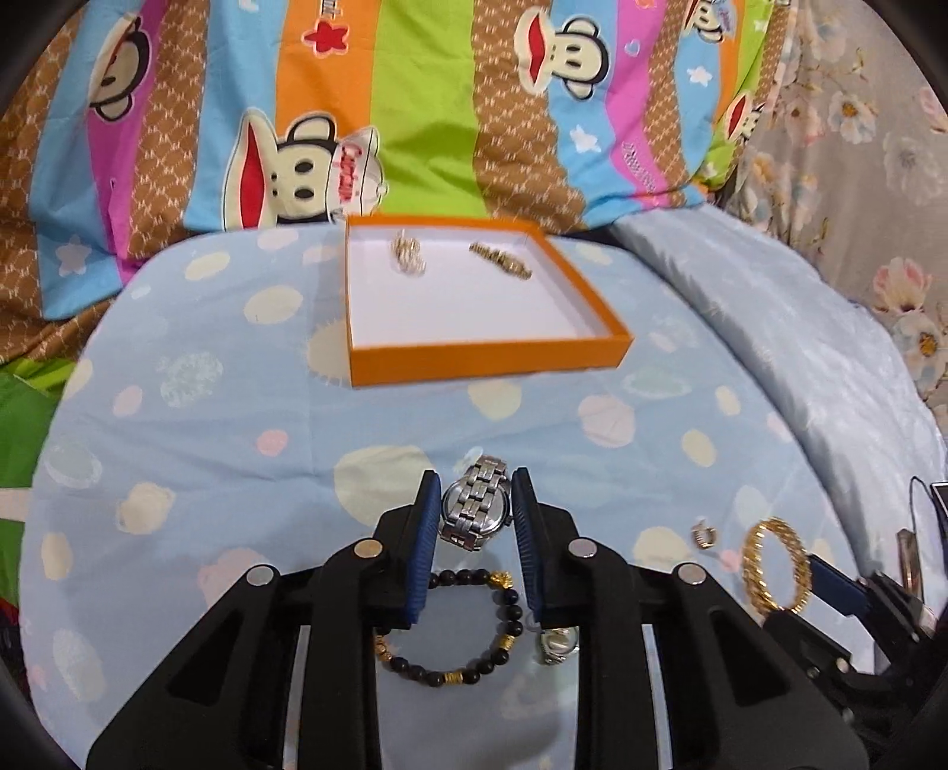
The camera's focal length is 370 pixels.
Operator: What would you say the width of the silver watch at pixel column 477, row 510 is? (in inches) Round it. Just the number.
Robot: 1
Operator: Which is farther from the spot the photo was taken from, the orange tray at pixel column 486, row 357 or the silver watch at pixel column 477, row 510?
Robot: orange tray
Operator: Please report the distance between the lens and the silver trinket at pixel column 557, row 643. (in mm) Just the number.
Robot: 136
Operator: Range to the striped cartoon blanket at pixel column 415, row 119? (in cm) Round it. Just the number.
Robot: 38
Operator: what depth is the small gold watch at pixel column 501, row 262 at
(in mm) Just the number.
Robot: 354
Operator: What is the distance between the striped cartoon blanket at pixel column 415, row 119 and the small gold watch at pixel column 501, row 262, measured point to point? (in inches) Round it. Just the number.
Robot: 10
